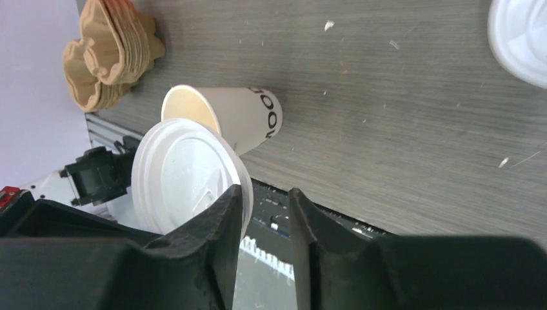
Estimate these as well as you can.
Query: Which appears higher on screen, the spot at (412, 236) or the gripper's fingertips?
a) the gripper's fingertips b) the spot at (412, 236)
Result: a
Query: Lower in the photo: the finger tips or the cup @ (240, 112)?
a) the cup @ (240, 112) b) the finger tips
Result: b
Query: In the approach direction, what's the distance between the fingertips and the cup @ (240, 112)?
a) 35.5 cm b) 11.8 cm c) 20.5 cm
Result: b
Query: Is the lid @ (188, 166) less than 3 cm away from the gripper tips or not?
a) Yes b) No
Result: b
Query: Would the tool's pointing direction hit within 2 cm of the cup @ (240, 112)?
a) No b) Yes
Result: a
